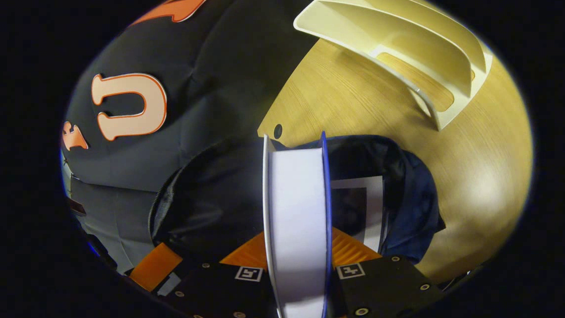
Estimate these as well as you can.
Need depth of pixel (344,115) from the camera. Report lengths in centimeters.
Looks like 30.3 cm.

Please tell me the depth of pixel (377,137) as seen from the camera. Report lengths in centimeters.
18.8 cm.

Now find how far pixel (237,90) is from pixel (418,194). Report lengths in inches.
They're about 20.7 in apart.

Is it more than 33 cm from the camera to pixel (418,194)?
No.

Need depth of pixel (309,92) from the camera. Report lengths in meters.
0.397 m or so.

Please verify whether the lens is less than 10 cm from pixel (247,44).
No.

